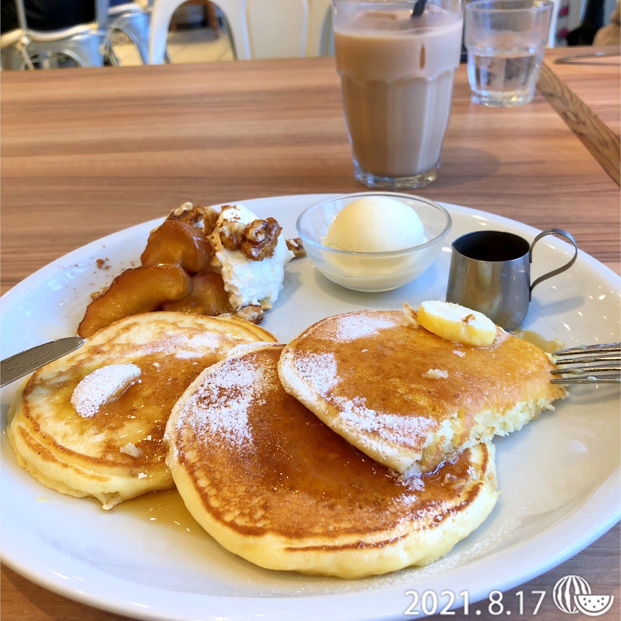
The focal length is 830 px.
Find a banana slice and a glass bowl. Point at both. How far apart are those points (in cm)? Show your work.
Banana slice: at (457, 323), depth ≈ 33.0 cm
Glass bowl: at (372, 261), depth ≈ 39.3 cm
Gap in the image plane ≈ 4.0 cm
Depth gap = 39.3 − 33.0 = 6.3 cm
Straight-line distance = √(gap in the image plane² + depth gap²) = √(4.0² + 6.3²) = 7.5 cm
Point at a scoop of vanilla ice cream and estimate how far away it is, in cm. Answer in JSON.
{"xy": [374, 226], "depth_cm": 40.2}
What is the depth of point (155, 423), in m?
0.314
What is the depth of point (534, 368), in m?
0.323
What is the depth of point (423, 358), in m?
0.317
